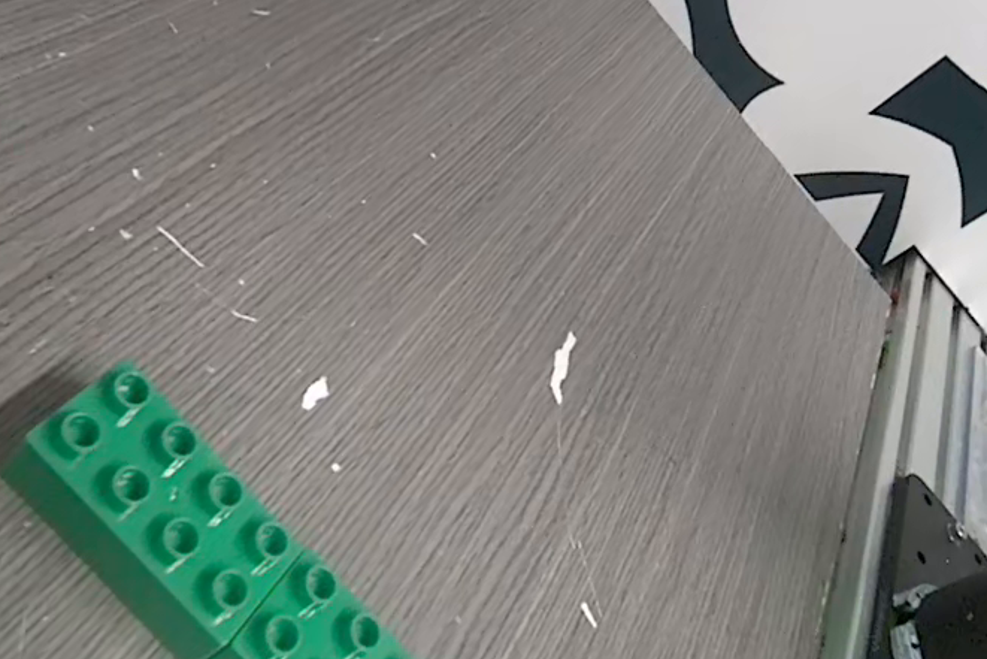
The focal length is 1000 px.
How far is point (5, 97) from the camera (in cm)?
28.7
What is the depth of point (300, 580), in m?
0.249
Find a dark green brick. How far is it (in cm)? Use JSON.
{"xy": [114, 469], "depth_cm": 23.1}
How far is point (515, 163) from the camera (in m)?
0.443
